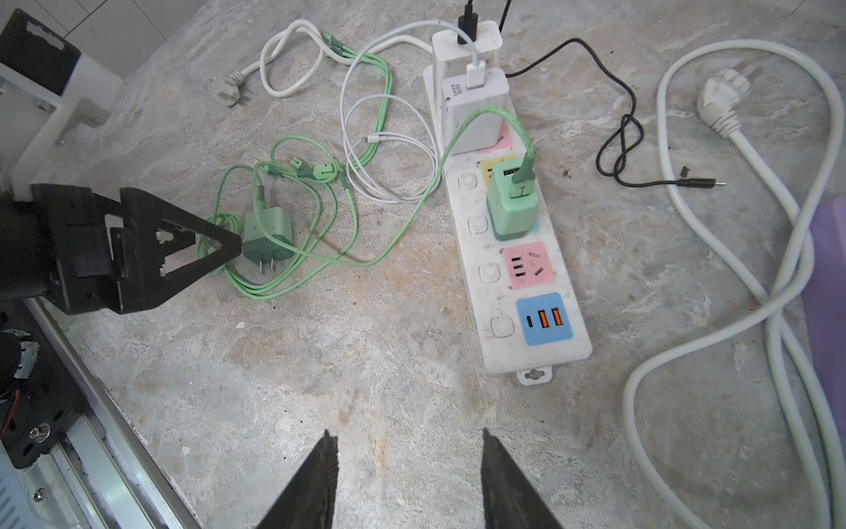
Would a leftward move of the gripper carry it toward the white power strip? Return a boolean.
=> False
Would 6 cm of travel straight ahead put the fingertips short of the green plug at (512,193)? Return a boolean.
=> True
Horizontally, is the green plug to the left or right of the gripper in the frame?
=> Right
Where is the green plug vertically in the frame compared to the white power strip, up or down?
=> Up
